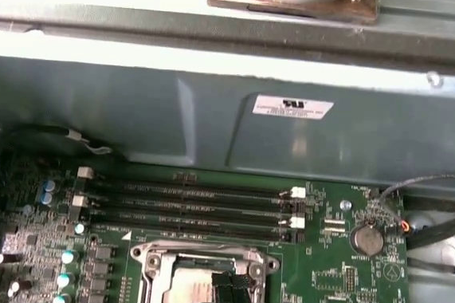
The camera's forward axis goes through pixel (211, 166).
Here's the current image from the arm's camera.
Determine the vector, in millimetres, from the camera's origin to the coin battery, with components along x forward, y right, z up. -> (218, 109, -51)
